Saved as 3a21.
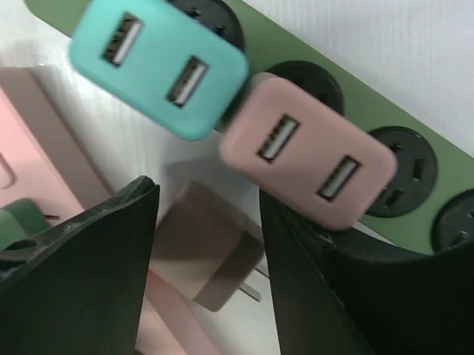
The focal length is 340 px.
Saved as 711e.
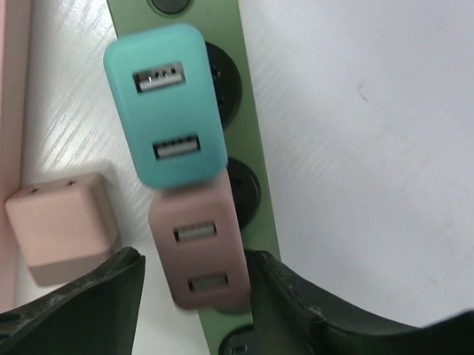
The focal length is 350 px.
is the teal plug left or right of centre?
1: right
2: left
2
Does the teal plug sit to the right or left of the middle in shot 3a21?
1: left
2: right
1
